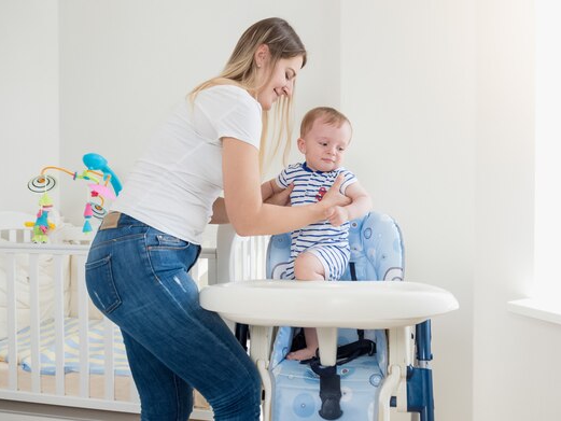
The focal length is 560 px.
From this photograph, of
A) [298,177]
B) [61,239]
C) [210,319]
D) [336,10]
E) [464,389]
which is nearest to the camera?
[210,319]

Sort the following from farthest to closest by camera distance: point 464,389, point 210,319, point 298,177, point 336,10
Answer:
1. point 336,10
2. point 464,389
3. point 298,177
4. point 210,319

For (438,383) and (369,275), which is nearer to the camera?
(369,275)

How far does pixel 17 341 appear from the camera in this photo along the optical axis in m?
2.31

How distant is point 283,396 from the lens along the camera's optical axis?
3.74 feet

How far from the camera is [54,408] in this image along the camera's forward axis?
2132 millimetres

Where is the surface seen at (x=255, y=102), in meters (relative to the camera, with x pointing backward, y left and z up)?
(-1.01, 0.04, 0.19)

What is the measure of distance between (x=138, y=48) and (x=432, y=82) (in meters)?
1.80

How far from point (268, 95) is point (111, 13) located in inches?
91.6

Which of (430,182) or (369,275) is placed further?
(430,182)

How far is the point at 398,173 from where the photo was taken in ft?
6.44

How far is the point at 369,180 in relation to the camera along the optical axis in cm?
203

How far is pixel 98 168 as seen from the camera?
2.83 metres

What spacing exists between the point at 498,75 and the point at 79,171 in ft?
7.94

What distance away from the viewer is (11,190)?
3141mm

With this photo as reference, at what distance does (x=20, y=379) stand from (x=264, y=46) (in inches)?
63.5

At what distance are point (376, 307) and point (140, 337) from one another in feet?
1.40

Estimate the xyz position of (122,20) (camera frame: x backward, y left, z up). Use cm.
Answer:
(-309, 86, 103)

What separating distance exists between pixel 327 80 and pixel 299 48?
57.0 inches

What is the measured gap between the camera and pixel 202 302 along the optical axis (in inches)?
40.9

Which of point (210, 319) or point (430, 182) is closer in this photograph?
point (210, 319)

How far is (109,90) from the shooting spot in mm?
3125

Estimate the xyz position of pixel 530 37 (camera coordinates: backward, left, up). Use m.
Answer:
(-1.40, -0.63, 0.44)
